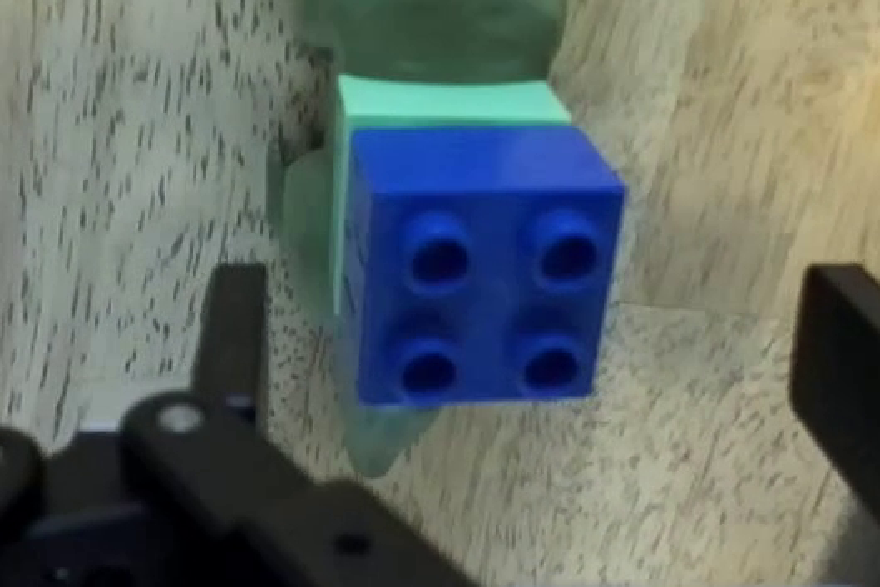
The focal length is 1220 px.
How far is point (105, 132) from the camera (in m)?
0.238
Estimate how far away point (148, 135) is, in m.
0.239
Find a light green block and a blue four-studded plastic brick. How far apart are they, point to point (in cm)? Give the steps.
Light green block: at (376, 105), depth ~ 17.3 cm
Blue four-studded plastic brick: at (486, 205), depth ~ 14.9 cm
Difference in the image plane ~ 1.8 cm
Depth difference = 17.3 - 14.9 = 2.4 cm
Total distance = sqrt(difference in the image plane**2 + depth difference**2) = sqrt(1.8**2 + 2.4**2) = 3.0 cm
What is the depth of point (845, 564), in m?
0.301
